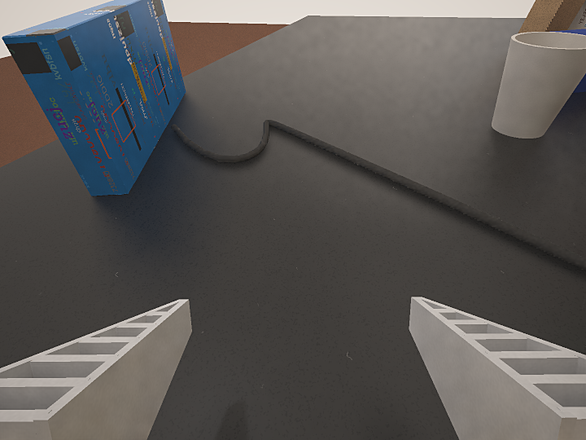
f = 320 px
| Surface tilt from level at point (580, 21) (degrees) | 90 |
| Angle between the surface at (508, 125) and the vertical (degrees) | 7 |
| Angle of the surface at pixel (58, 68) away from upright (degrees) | 0 |
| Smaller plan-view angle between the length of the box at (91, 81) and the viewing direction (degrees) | 2 |
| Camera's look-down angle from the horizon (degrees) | 41 |
